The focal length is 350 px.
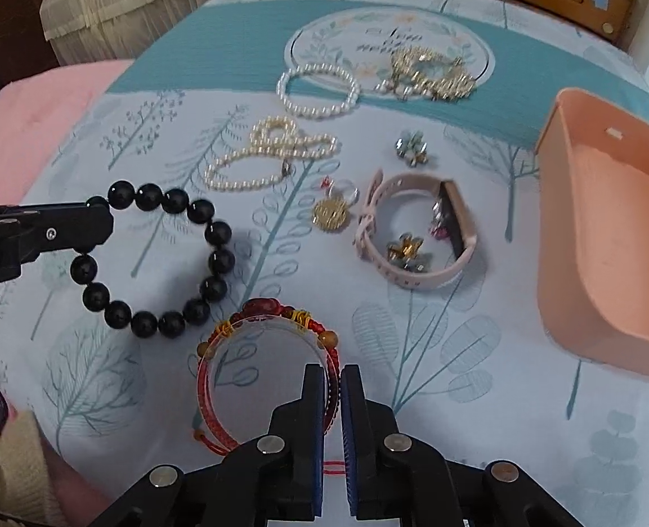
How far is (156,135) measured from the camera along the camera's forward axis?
0.27m

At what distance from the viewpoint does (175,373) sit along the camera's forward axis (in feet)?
0.56

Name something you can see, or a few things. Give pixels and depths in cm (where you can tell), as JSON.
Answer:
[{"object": "red cord bracelet", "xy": [258, 351]}, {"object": "peach tray", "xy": [623, 244], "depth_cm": 16.7}, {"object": "black bead bracelet", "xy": [156, 266]}]

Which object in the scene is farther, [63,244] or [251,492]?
[63,244]

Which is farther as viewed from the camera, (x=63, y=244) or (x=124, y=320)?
(x=124, y=320)

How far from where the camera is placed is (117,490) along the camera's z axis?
139 millimetres

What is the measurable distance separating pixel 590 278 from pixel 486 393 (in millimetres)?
99

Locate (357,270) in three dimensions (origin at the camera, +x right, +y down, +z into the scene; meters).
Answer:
(0.018, 0.004, 0.183)

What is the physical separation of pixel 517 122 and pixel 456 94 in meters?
0.05

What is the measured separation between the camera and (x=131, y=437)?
154mm

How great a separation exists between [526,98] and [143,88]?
0.39m

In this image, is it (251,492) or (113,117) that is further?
(113,117)

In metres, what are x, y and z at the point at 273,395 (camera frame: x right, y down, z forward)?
(-0.025, 0.064, 0.159)

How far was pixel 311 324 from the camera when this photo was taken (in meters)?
0.13

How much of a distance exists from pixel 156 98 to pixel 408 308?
31.6 cm

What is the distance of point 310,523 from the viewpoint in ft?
0.42

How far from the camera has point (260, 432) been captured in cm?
15.1

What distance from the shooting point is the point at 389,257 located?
169 millimetres
